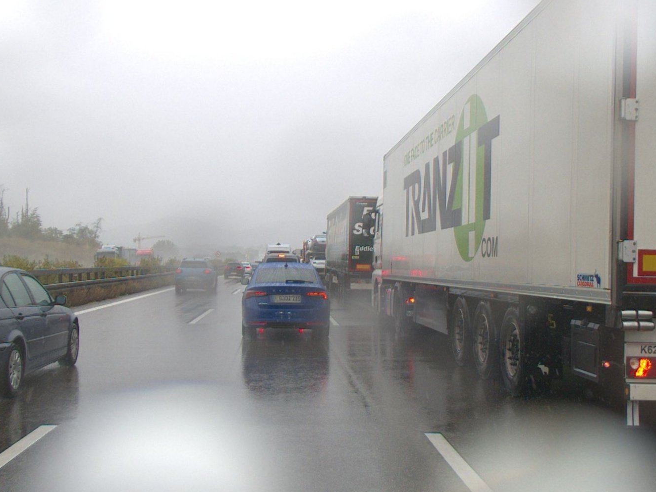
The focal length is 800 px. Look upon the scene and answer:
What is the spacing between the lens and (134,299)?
30807 millimetres

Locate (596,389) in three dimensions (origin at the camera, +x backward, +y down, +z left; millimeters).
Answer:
(-6138, 1039, -2031)

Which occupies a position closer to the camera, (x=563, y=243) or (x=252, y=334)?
(x=563, y=243)

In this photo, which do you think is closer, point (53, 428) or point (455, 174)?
point (53, 428)

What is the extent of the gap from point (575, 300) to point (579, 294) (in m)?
0.22

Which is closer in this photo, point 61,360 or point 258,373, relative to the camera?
point 61,360

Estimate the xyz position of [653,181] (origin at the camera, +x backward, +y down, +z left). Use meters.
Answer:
(-6.17, -0.46, -2.46)

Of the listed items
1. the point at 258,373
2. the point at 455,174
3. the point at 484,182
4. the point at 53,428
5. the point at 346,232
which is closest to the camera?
the point at 53,428

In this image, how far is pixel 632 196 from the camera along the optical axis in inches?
234

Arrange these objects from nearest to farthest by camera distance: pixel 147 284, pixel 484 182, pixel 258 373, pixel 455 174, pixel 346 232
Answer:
pixel 484 182, pixel 455 174, pixel 258 373, pixel 346 232, pixel 147 284

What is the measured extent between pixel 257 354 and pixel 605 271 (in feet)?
30.9

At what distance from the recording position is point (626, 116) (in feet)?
19.3

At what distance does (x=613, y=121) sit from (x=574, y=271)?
1.13 metres

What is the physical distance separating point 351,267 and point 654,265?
24.8 meters

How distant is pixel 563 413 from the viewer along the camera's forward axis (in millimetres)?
6203

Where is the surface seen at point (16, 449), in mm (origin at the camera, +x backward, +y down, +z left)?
(-6319, 1559, 2510)

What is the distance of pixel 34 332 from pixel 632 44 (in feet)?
19.1

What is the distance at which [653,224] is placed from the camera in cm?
591

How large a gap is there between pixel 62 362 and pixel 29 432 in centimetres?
377

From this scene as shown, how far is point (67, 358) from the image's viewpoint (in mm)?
10855

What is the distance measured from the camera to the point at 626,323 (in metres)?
6.19

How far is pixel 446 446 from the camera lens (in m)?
6.66

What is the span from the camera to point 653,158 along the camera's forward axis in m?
6.18
